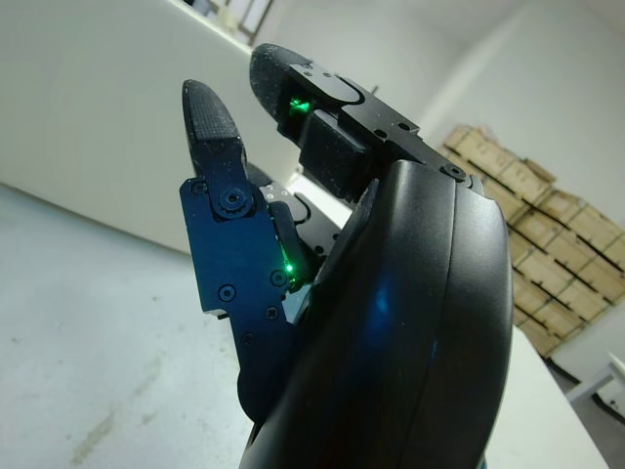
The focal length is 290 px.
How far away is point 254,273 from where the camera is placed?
7.4 centimetres

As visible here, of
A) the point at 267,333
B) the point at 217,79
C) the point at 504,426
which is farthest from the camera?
the point at 504,426

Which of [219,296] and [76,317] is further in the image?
[76,317]

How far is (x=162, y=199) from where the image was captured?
22.2 centimetres

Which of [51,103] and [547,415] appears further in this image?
[547,415]

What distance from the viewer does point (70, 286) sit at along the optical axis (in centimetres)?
17.7

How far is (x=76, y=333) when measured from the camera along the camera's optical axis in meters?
0.160

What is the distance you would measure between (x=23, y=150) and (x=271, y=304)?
0.216 meters

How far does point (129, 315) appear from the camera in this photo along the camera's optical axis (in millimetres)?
185

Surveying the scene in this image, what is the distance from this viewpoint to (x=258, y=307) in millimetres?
72

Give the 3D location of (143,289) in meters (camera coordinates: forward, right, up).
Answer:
(0.205, -0.112, -0.041)

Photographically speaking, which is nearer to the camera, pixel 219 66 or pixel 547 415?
pixel 219 66

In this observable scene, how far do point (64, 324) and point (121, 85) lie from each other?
5.58 inches

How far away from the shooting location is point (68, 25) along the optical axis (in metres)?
0.155

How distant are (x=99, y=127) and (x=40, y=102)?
1.27 inches

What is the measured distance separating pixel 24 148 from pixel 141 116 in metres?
0.076

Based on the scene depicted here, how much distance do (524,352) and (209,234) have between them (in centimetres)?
77.1

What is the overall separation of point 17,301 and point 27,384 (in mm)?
48

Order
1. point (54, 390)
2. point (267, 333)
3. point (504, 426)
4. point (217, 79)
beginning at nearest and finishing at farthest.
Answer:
point (267, 333), point (54, 390), point (217, 79), point (504, 426)

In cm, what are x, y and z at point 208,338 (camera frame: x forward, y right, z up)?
(20.3, -6.6, -7.5)

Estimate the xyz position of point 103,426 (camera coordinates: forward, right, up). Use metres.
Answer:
(0.135, -0.094, -0.091)

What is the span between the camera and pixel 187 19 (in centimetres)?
16.5

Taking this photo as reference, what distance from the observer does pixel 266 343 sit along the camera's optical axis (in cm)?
6.9
